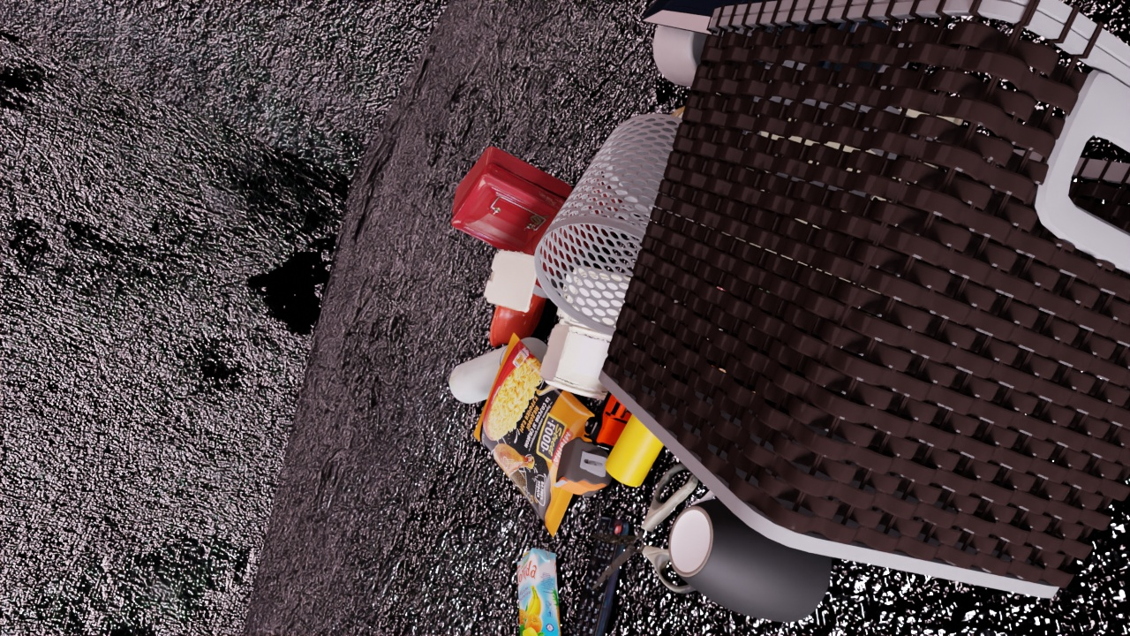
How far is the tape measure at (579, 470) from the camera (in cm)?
88.8
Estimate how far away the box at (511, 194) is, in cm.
124.0
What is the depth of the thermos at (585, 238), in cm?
107.6
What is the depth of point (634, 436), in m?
0.796
